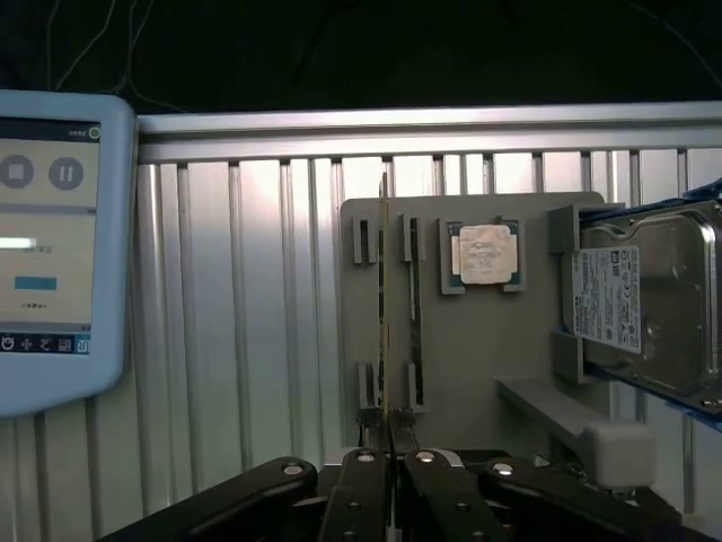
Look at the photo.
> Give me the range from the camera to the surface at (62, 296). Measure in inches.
12.1 inches.
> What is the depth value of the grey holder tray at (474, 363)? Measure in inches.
13.4 inches.
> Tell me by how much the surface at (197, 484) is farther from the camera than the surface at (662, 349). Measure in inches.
4.5 inches.
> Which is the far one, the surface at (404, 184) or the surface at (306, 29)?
The surface at (306, 29).
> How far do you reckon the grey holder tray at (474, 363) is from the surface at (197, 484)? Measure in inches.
9.3 inches.
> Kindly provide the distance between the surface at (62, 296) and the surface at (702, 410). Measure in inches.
15.3 inches.
